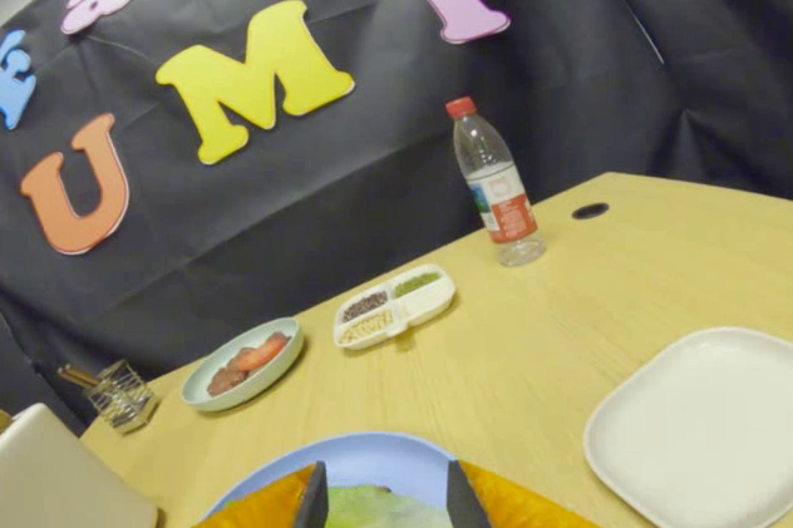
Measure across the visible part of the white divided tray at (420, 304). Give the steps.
Actual size ≈ 17.6 cm
Edges: (334, 335), (451, 279)
Apparent size = sqrt((451 - 334)^2 + (335 - 279)^2) = 130 px
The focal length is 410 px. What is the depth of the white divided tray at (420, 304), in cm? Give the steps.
Depth = focal length * actual size / apparent size = 410 * 17.6 / 130 = 55.5 cm
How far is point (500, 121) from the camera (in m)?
0.782
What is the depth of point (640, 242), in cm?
41.7
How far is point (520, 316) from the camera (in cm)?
39.2
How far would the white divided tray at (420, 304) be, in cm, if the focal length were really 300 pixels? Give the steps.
Depth = focal length * actual size / apparent size = 300 * 17.6 / 130 = 40.6 cm
